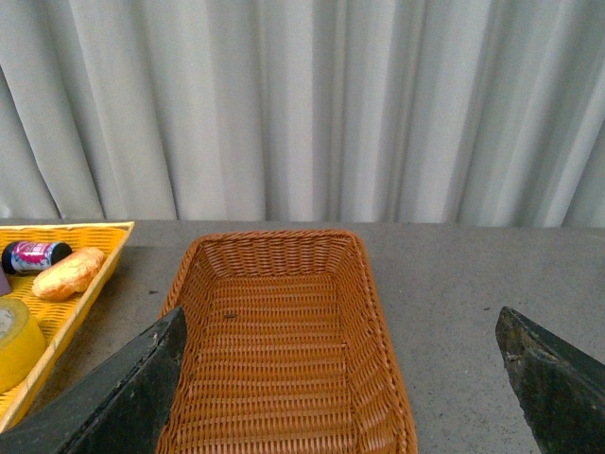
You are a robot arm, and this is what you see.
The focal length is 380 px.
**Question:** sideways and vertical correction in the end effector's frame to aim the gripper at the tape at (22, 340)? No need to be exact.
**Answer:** 31 cm to the left; 23 cm down

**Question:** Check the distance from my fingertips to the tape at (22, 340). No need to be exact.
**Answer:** roughly 43 cm

